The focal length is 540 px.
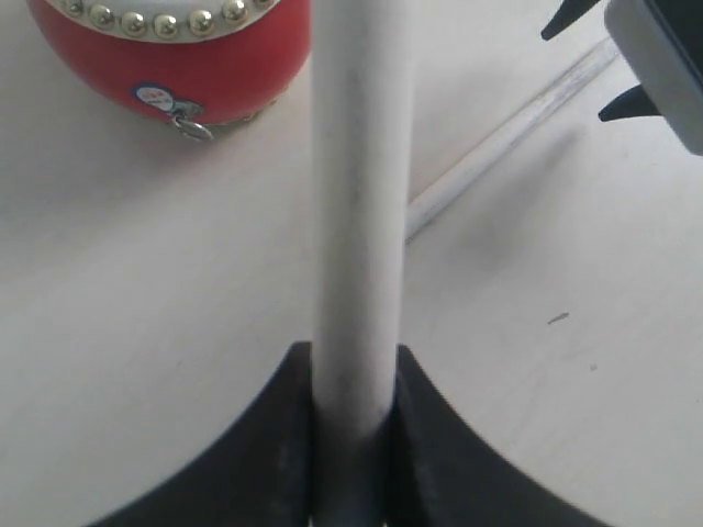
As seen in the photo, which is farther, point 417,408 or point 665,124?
point 665,124

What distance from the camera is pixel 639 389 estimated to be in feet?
1.01

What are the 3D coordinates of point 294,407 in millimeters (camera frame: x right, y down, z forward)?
(-9, 27, 87)

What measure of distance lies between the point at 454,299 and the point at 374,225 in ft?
0.79

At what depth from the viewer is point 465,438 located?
80 millimetres

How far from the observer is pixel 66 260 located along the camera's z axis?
11.31 inches

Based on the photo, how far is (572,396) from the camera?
303 millimetres

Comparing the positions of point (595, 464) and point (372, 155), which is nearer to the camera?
point (372, 155)

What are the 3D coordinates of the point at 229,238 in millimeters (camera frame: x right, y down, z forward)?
(-67, 0, 299)

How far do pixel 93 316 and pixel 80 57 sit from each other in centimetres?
12.9

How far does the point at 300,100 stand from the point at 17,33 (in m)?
0.16

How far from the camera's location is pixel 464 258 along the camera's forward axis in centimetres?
31.2

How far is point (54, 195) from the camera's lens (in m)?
0.29

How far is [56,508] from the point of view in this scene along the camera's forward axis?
264 mm

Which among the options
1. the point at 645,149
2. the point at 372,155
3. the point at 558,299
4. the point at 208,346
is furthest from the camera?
the point at 645,149

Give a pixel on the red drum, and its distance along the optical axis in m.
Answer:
[176,60], 0.227 m

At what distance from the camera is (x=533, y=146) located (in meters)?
0.33

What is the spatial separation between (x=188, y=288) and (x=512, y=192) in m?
0.19

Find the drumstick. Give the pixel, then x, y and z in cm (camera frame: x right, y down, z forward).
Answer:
[356, 210], at (0.1, -0.4, 7.5)
